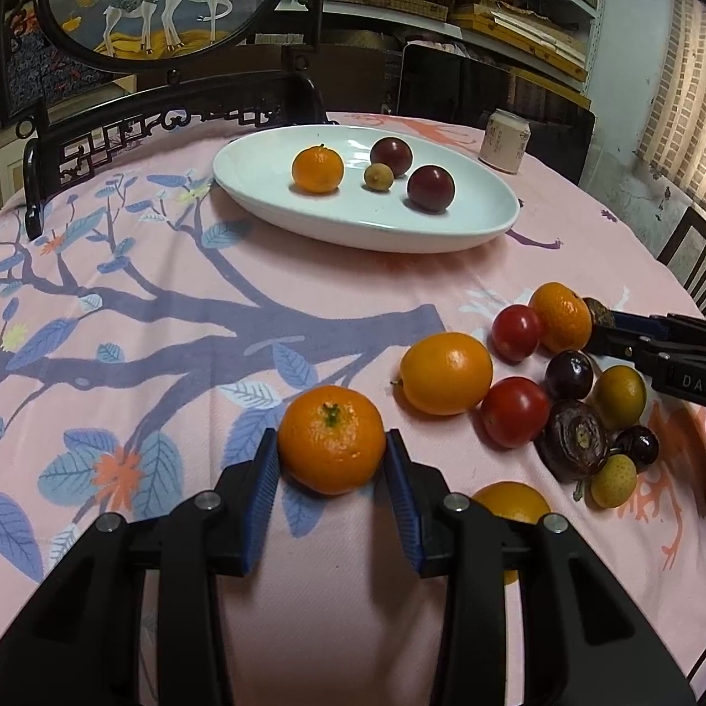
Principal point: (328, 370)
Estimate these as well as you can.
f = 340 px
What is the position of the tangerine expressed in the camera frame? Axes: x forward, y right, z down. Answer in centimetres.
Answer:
(10.6, 0.0, 2.8)
